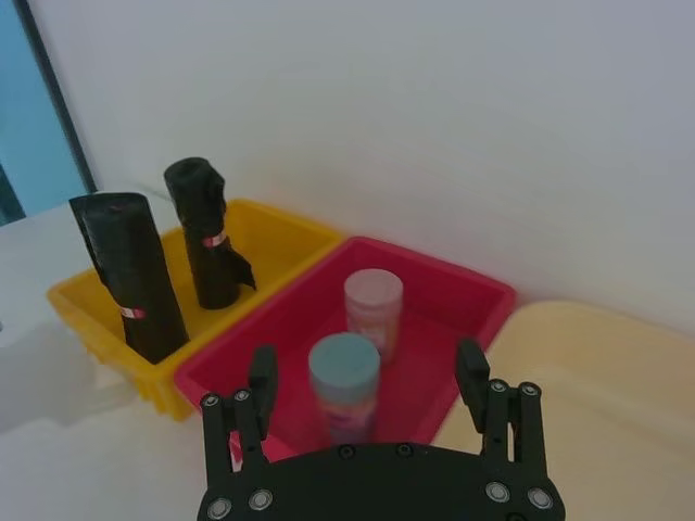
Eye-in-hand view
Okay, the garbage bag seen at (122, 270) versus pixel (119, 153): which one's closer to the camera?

garbage bag seen at (122, 270)

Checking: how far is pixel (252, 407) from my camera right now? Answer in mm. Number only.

142

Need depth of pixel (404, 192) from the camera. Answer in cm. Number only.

42.2

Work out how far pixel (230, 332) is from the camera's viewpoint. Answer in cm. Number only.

34.1

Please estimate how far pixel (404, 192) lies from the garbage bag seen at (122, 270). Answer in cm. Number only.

26.0

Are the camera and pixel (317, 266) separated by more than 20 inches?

No

